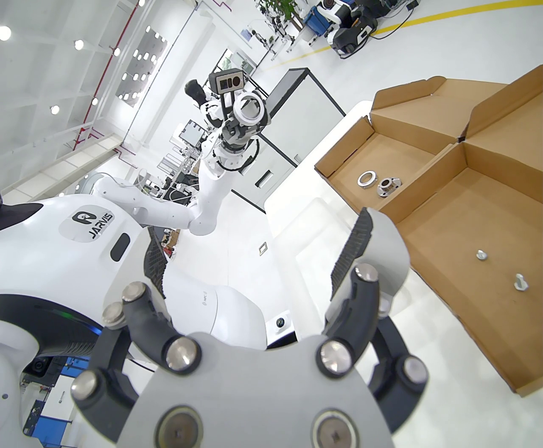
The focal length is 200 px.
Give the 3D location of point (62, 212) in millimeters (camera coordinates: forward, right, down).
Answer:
(333, -337, -4)

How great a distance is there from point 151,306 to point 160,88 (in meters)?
5.802

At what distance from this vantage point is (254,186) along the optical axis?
3.700 feet

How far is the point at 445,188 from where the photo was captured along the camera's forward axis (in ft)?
1.256

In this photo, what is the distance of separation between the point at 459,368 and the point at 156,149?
6.264m

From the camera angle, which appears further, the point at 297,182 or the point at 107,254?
the point at 297,182

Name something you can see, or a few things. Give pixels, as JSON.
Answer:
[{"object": "thick silver metal ring", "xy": [360, 181]}, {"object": "flanged bushing", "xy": [388, 186]}]

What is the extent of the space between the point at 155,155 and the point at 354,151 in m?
5.922

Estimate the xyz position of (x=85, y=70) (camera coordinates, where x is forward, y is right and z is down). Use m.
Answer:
(4.003, -3.675, -3.026)

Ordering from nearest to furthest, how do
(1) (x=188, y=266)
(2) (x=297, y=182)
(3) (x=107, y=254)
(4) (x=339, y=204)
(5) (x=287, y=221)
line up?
(3) (x=107, y=254) → (4) (x=339, y=204) → (5) (x=287, y=221) → (2) (x=297, y=182) → (1) (x=188, y=266)

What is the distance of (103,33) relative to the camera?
3.807 metres

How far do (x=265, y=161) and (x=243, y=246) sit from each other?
1.636 m

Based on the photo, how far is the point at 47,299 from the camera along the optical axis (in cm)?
26.2

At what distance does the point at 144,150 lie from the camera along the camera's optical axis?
213.04 inches

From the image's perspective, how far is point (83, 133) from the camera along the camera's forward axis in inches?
196.26

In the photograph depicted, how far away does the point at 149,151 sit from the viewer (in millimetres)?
5407

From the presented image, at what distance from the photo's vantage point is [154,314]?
0.071 meters

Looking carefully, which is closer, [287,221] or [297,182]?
[287,221]
